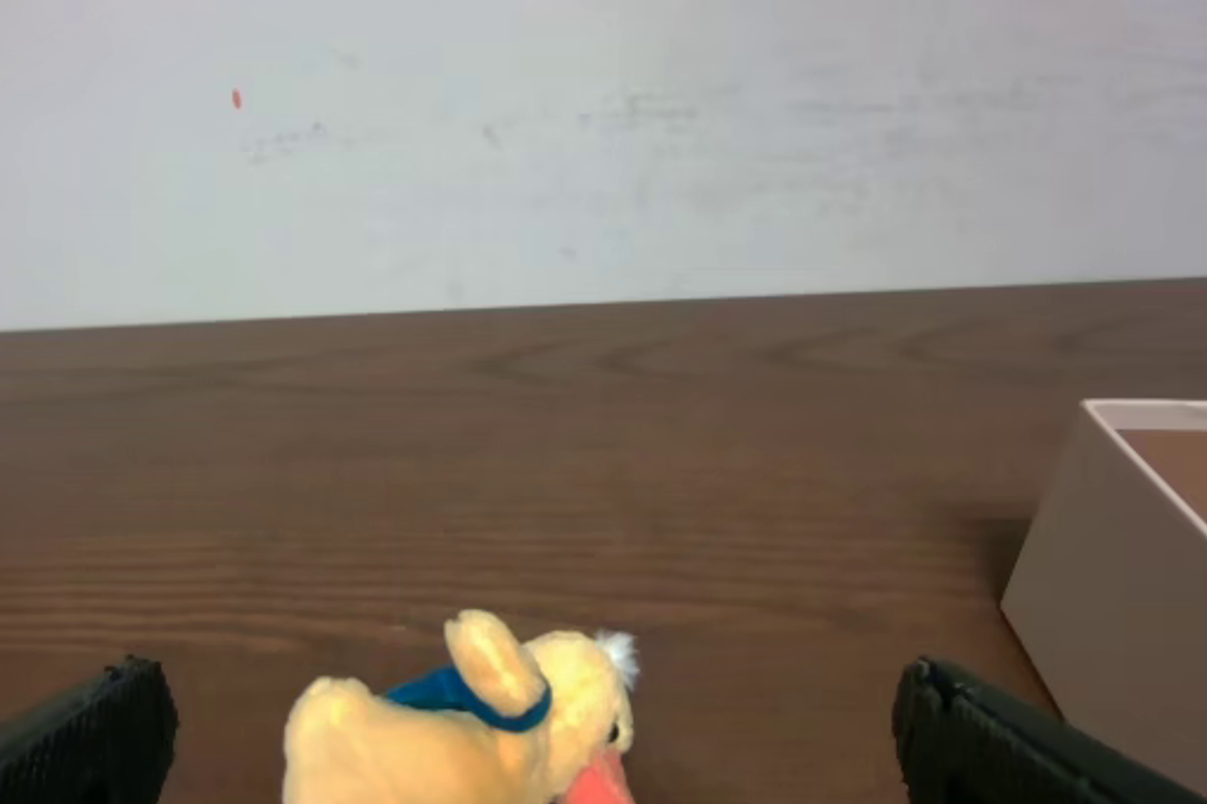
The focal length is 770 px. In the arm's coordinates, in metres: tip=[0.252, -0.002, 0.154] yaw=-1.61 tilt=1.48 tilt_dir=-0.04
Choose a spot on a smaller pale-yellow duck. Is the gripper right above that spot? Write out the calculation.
Smaller pale-yellow duck: at (432, 767)
Going straight down, the gripper lands: below the picture
Offset right in the picture: about -0.028 m
Offset up in the picture: about 0.066 m
Picture right, in the arm's axes = (cos(yaw), sin(yaw)) = (cos(-1.61), sin(-1.61)) = (-0.039, -0.999)
Picture up, in the arm's axes = (-sin(yaw), cos(yaw)) = (0.999, -0.039)
Move = offset right * picture right + offset up * picture up = -0.028 * (-0.039, -0.999) + 0.066 * (0.999, -0.039) = (0.067, 0.025) m
Target = tip + move = (0.252, -0.002) + (0.067, 0.025) = (0.319, 0.023) m
Length of the move = sqrt(0.067^2 + 0.025^2) = 0.072 m
Lined up (within 0.02 m)? 0.072 >= 0.02, so no
